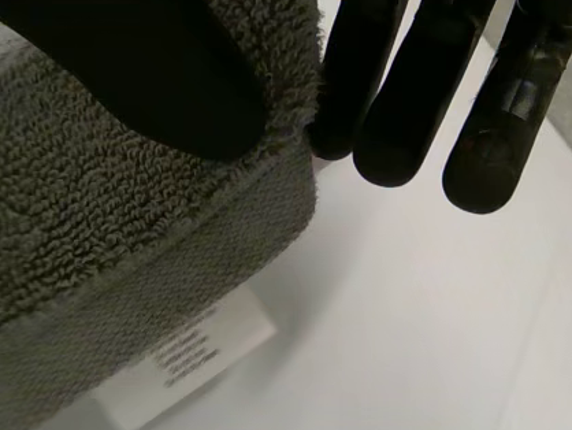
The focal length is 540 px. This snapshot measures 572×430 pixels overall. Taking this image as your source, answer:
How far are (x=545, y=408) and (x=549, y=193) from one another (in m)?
0.221

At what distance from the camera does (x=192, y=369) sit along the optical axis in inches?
7.26

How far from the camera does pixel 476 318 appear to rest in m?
0.302

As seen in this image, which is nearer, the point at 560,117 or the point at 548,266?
the point at 548,266

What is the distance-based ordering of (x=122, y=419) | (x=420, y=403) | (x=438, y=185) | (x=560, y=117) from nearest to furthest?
(x=122, y=419) → (x=420, y=403) → (x=438, y=185) → (x=560, y=117)

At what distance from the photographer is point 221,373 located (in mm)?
191

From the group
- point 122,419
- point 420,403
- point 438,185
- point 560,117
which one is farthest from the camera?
point 560,117

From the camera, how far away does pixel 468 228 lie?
34.3cm

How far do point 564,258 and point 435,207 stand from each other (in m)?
0.161

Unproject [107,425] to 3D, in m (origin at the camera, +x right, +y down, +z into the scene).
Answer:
(-0.052, 0.062, 0.162)

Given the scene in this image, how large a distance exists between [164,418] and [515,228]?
300mm

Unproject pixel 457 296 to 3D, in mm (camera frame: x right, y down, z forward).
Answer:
(96, 46, 300)

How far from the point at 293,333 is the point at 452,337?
0.106m

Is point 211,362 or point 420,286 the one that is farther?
point 420,286

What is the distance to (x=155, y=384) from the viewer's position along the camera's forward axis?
0.175 metres

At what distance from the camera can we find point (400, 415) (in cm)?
23.4

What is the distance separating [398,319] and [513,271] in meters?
0.135

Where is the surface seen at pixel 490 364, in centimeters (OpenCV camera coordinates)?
(11.2, 8.2, 29.1)

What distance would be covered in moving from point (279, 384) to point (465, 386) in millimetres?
116

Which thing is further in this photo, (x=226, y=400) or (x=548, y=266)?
(x=548, y=266)

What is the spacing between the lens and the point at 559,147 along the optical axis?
21.88 inches

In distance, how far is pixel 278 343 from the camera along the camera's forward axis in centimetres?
21.2

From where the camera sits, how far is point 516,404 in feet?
0.952
